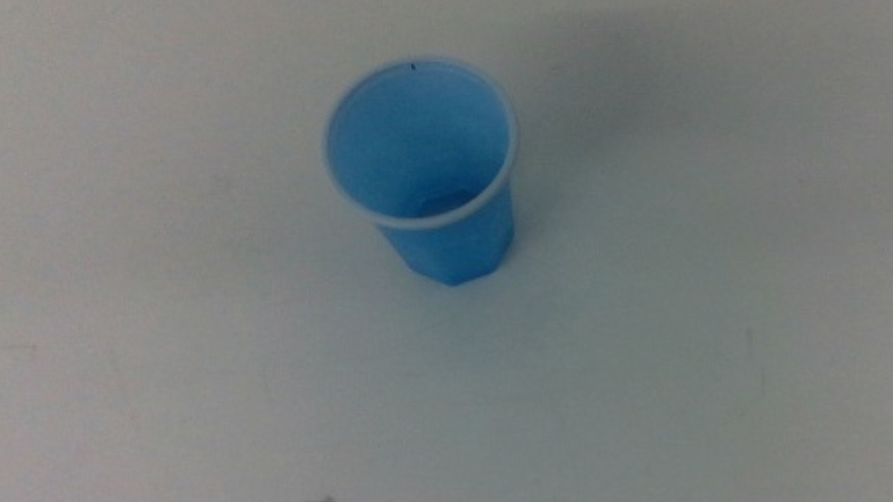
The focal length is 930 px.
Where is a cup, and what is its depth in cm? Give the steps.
Position in the image: (424, 165)
Opposite edges: (364, 79), (511, 243)
Size in pixels = √((511 − 364)² + (243 − 79)²) = 220 px
True size ≈ 8.7 cm
Distance from the camera = focal length × true size / size in pixels = 930 × 8.7 / 220 = 36.8 cm
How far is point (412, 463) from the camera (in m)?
0.374
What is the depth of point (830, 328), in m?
0.389
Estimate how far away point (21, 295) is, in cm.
41.5
